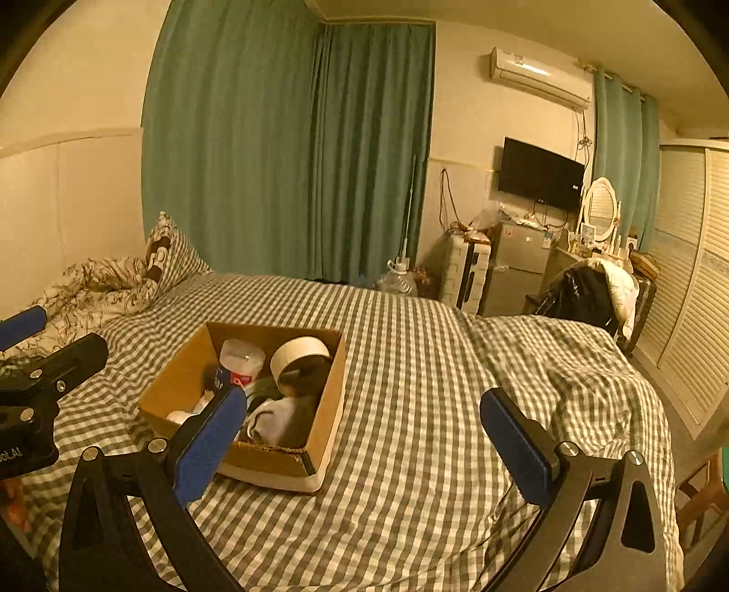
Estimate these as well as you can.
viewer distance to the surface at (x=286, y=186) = 1760 mm.
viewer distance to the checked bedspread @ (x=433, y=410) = 385 mm.
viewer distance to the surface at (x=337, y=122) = 1902 mm.
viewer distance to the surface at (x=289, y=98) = 1438 mm.
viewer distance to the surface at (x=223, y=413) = 86 mm.
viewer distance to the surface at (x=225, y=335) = 382 mm.
